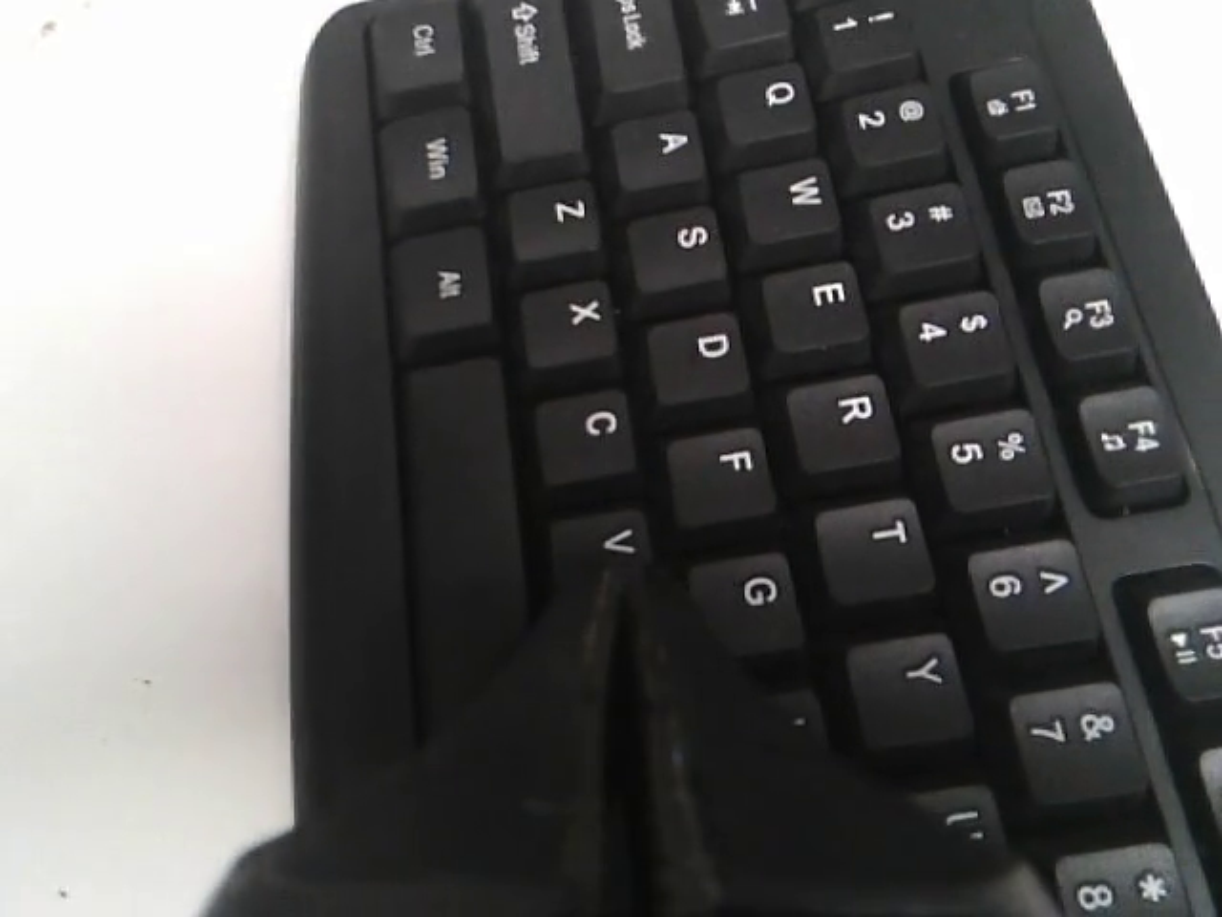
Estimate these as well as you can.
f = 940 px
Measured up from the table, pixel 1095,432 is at 20 millimeters.
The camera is 153 millimeters above the table.
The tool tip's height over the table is 29 millimeters.
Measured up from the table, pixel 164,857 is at 0 millimeters.
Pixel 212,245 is 0 millimeters above the table.
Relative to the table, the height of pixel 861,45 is 19 millimeters.
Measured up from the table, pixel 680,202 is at 17 millimeters.
